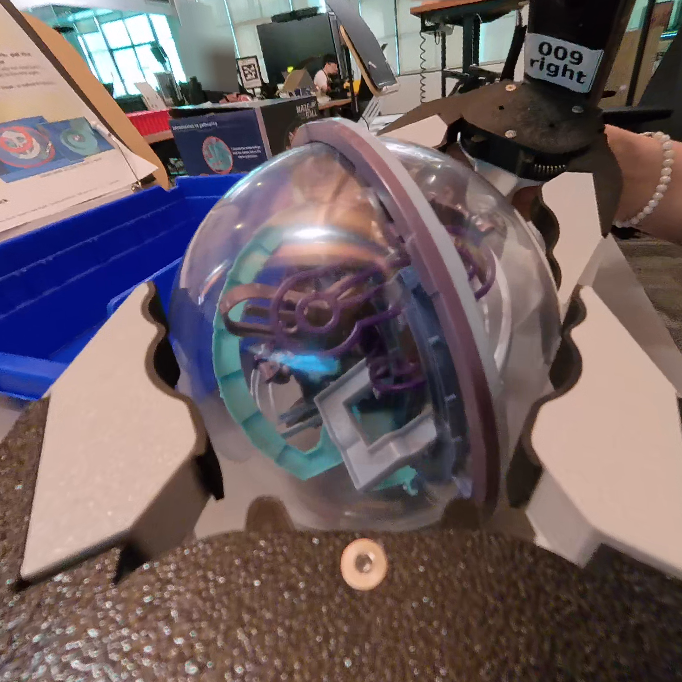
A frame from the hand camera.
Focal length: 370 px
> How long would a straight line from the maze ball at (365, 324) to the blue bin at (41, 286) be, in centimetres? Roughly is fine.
37
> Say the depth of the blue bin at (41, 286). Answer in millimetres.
354
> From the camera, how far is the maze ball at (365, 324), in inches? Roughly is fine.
4
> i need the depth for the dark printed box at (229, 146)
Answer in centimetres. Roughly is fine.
54
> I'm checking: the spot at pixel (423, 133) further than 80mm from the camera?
Yes
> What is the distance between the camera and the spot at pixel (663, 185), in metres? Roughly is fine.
0.25
